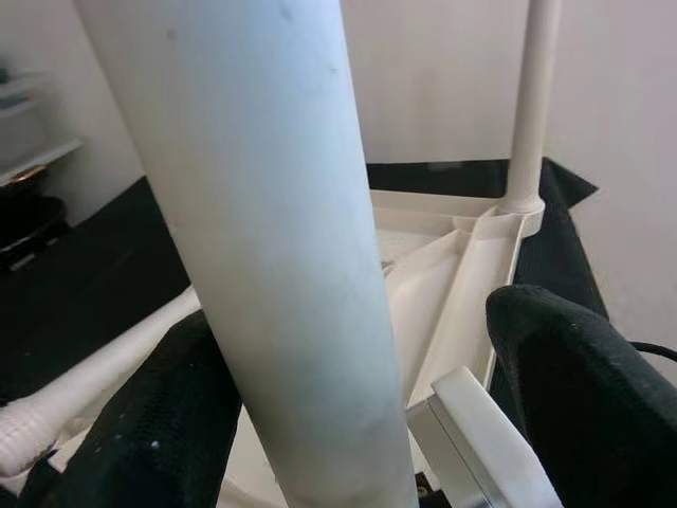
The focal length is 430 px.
Query: In this image, is the leg seen at 286,265 over 3 cm away from the camera?
[1] Yes
[2] No
Result: [1]
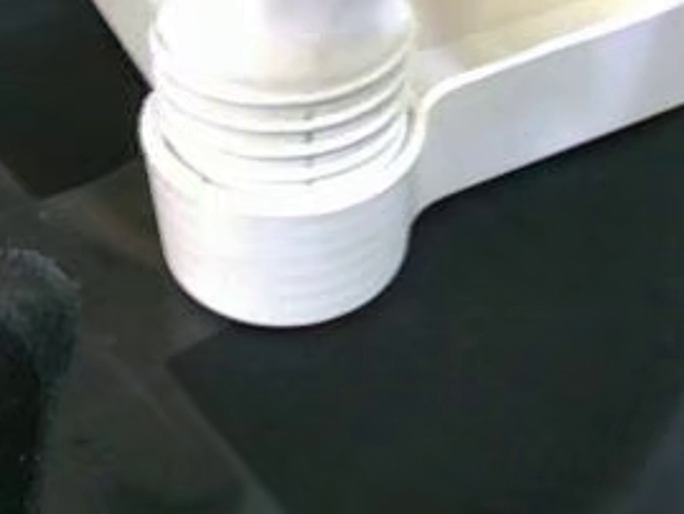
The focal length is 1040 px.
Query: In this image, is the threaded socket seen at 278,232 over 10 cm away from the camera?
[1] Yes
[2] No
Result: [1]
